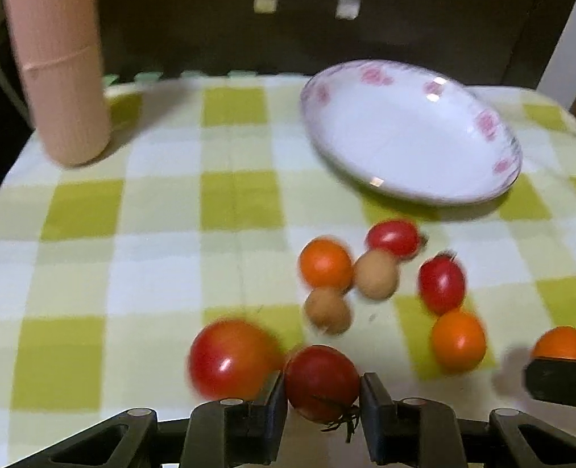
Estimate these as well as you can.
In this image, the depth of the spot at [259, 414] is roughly 107 millimeters.
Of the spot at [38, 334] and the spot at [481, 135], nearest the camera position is the spot at [38, 334].
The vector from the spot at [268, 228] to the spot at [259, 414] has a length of 179 millimeters.
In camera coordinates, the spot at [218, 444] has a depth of 80 millimeters.
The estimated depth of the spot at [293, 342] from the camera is 227 millimeters.
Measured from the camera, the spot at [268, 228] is 279 millimeters away.
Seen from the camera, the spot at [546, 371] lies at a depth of 143 millimeters.
